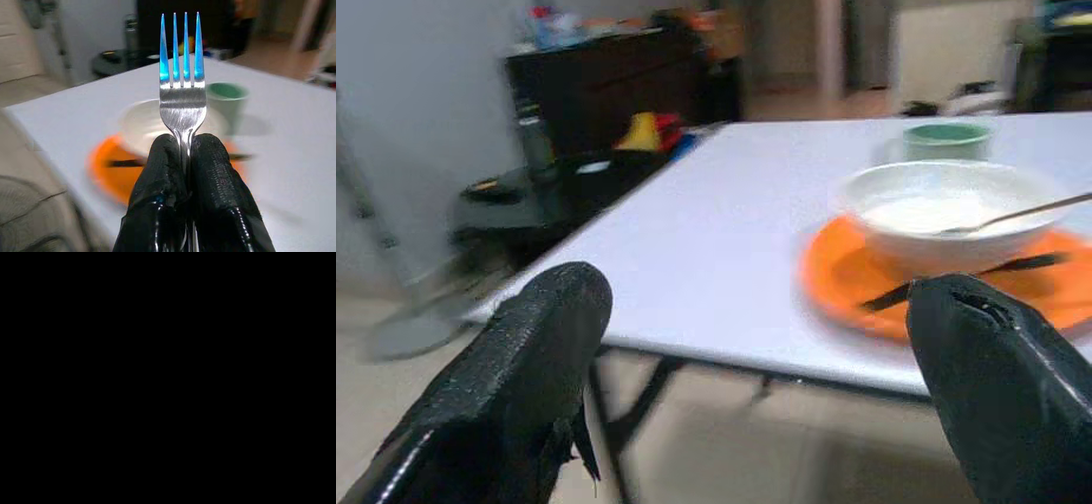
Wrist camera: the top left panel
Q1. Say the depth of the silver fork at pixel (183, 102). Give it in meters. No need to be exact.
A1. 0.12 m

Q2. What's the camera's distance to point (207, 173), in meters? No need to be exact.
A2. 0.07 m

Q3. Of the two, point (114, 212) and point (162, 107), which is closest to the camera?
A3. point (162, 107)

Q4. What's the camera's distance to point (49, 149), in meters? No need to be exact.
A4. 0.37 m

Q5. At what distance from the camera does point (117, 199) appear, in meters? No need to be exact.
A5. 0.28 m

